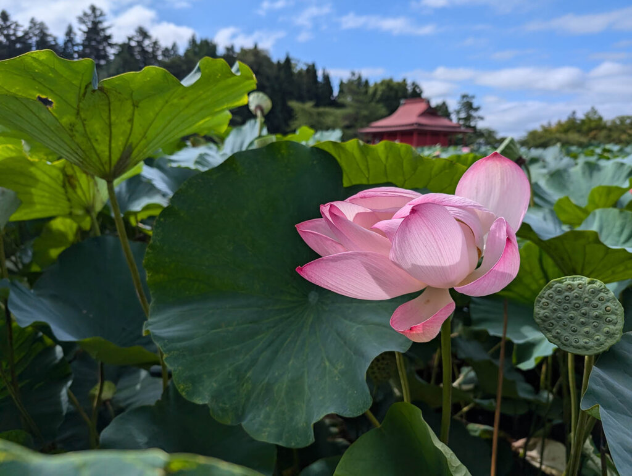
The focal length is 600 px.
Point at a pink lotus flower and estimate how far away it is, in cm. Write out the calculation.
Location: (421, 243)
Opposite edges: (300, 273), (524, 215)
Span in the image = √((524 - 300)² + (273 - 215)²) = 231 px
Real span ≈ 22.9 cm
Distance from the camera = focal length × real span / span in the image = 600 × 22.9 / 231 = 59.5 cm
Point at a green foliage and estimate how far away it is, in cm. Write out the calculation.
Location: (261, 299)
Opposite edges: (223, 165), (301, 446)
Span in the image = √((301 - 223)² + (446 - 165)²) = 292 px
Real span ≈ 38.0 cm
Distance from the camera = focal length × real span / span in the image = 600 × 38.0 / 292 = 78.1 cm
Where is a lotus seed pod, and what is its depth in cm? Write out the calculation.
Location: (579, 315)
Opposite edges: (537, 297), (622, 334)
Span in the image = √((622 - 537)² + (334 - 297)²) = 93 px
Real span ≈ 9.1 cm
Distance from the camera = focal length × real span / span in the image = 600 × 9.1 / 93 = 58.7 cm
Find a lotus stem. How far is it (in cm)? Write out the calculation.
Location: (134, 270)
Opposite edges: (107, 183), (166, 388)
Span in the image = √((166 - 107)² + (388 - 183)²) = 213 px
Real span ≈ 30.5 cm
Distance from the camera = focal length × real span / span in the image = 600 × 30.5 / 213 = 85.9 cm
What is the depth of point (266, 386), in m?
0.729
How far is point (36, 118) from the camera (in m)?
0.779
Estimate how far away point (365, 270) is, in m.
0.584
